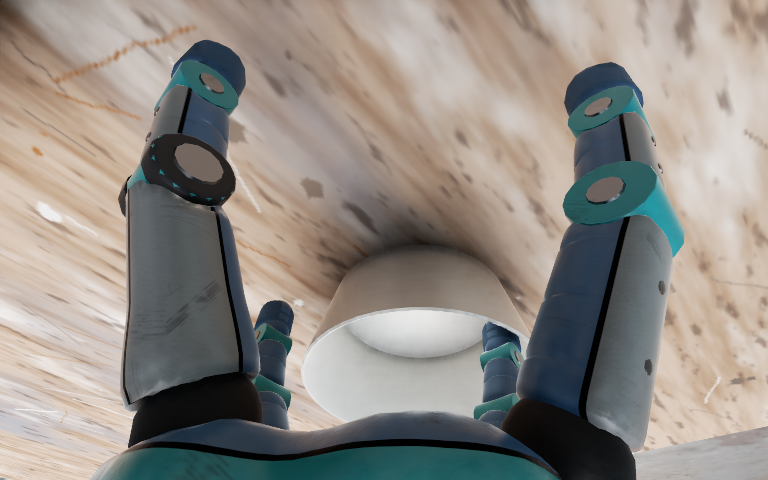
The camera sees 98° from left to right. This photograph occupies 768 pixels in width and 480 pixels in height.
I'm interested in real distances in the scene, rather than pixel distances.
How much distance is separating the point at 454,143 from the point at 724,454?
333.7cm

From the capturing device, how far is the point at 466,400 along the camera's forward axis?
20.8 centimetres

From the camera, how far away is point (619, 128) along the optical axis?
0.220 ft

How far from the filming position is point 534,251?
174 mm

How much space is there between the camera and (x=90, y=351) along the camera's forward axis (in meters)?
0.260

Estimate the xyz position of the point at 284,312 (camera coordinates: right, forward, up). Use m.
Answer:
(-0.045, 0.152, -0.033)

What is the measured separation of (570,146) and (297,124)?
0.113m

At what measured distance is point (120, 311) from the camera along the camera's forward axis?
0.227m

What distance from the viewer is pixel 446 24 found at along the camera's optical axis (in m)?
0.116

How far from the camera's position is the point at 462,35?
0.117m

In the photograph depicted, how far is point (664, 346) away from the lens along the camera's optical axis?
21.5 cm

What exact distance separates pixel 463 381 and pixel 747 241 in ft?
0.532

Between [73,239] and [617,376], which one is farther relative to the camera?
[73,239]

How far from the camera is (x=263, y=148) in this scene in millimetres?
148

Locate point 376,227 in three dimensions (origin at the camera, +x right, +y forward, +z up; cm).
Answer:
(-0.4, 17.1, 0.6)

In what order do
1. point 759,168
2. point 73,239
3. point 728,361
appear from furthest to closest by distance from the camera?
point 728,361
point 73,239
point 759,168

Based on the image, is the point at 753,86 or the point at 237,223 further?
the point at 237,223

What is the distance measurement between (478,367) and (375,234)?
11.2 centimetres

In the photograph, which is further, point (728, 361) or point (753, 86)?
point (728, 361)

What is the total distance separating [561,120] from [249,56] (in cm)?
12.2

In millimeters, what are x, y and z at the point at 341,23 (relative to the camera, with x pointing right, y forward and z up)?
(-15, 117, 75)

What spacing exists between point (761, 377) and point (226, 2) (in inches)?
14.72

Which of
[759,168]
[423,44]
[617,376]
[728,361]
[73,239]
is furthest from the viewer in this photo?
[728,361]
